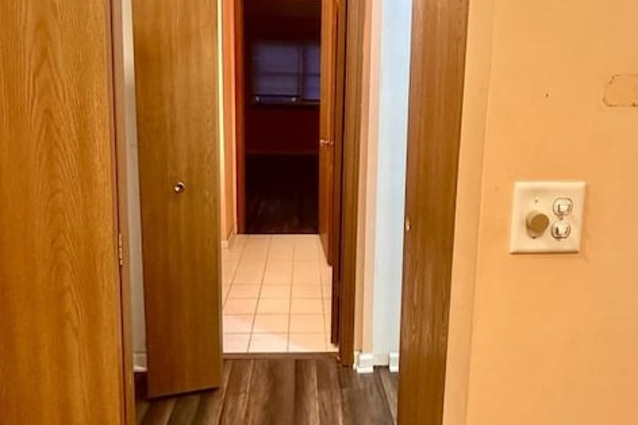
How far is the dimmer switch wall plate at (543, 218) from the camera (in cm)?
85.1
